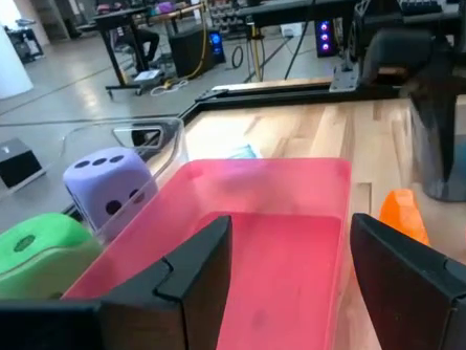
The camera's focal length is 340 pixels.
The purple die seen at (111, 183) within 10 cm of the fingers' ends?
no
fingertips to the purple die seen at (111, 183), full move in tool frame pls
left 17.4 cm; down 8.5 cm; forward 24.1 cm
